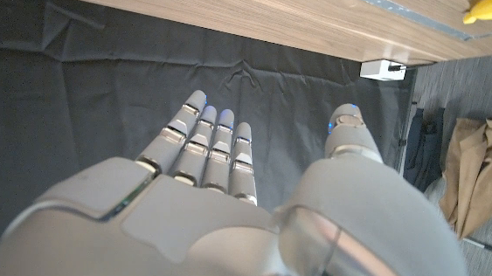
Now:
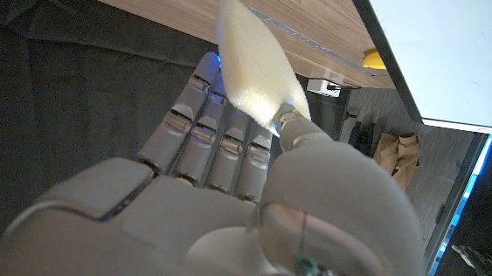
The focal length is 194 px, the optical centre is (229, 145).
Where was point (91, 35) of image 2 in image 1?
[120, 48]
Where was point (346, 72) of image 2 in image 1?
[419, 42]
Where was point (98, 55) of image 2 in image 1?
[128, 68]
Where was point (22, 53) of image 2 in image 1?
[57, 77]
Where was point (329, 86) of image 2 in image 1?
[390, 67]
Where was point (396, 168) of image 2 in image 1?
[486, 160]
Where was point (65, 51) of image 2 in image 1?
[97, 69]
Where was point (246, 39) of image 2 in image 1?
out of view
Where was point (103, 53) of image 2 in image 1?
[133, 65]
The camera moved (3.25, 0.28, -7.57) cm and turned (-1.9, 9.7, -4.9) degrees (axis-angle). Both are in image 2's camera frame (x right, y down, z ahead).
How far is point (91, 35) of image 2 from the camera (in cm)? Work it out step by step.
Same point in image 1: (120, 48)
Lens distortion: small, but non-square pixels can throw off triangulation
Depth by eye ≈ 44.4 cm
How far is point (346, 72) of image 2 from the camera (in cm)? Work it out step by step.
Same point in image 1: (419, 42)
Lens distortion: small, but non-square pixels can throw off triangulation
Depth by eye ≈ 61.4 cm
